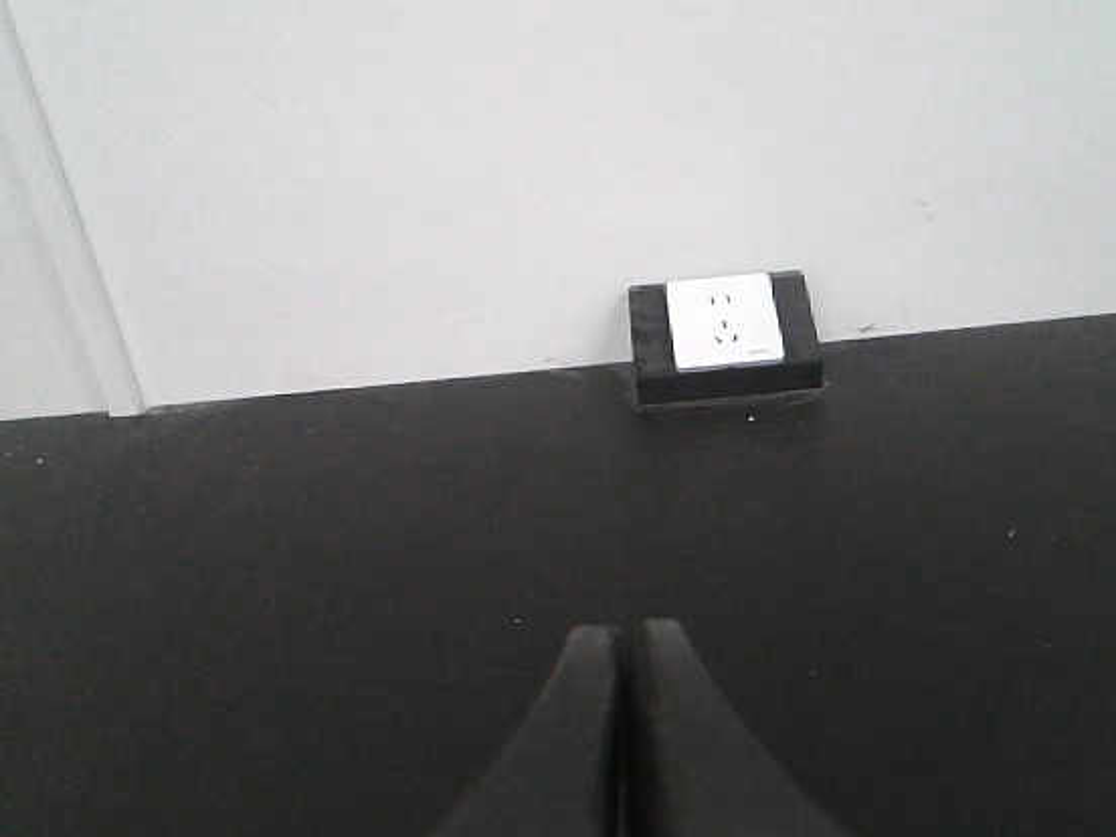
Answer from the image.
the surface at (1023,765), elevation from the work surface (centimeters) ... 0.0
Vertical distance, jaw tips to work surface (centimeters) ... 26.0
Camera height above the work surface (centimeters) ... 34.4
